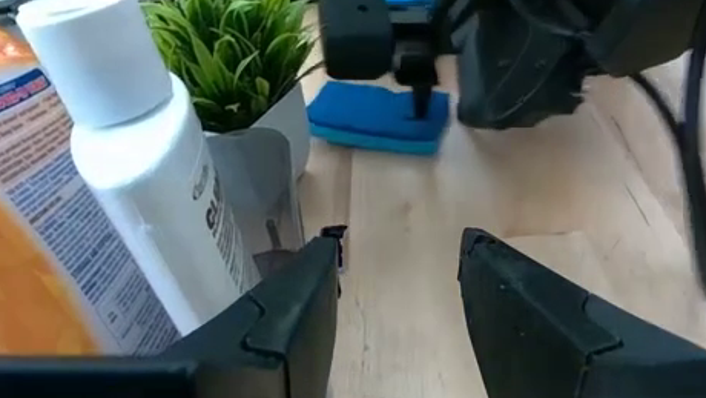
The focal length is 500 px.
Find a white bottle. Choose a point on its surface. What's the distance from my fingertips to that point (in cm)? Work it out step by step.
Where the fingertips would meet: pixel (401, 251), depth ~ 11.0 cm
White bottle: pixel (141, 157), depth ~ 11.7 cm
Forward = object depth - fingertip depth = 11.7 - 11.0 = 0.7 cm
Right of the fingertips ~ -6.0 cm
Down from the fingertips ~ -2.1 cm
Distance = sqrt(forward**2 + right**2 + down**2) = sqrt(0.7**2 + (-6.0)**2 + (-2.1)**2) = 6.4 cm
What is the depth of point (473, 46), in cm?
26.6
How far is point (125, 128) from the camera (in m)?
0.121
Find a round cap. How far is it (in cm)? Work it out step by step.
Pixel: (83, 25)
Edge pixels: (48, 74), (148, 30)
Apparent size = sqrt((148 - 48)**2 + (74 - 30)**2) = 109 px
Physical size ~ 2.5 cm
Depth = focal length * physical size / apparent size = 500 * 2.5 / 109 = 11.5 cm
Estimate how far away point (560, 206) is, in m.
0.288
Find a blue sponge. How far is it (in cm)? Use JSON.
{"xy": [359, 114], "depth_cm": 37.5}
